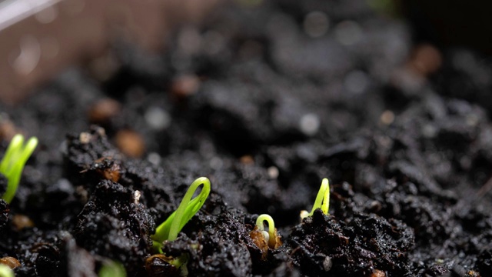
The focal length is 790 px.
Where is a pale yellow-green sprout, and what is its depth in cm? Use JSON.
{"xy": [320, 200], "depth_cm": 12.5}
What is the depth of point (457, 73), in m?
0.20
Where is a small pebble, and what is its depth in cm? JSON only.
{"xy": [130, 143], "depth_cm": 17.1}
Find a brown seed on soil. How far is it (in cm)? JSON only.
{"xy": [426, 60], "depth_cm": 20.3}
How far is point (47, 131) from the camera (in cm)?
17.4
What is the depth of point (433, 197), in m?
0.14
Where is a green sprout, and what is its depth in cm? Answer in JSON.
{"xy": [182, 213], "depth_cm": 12.1}
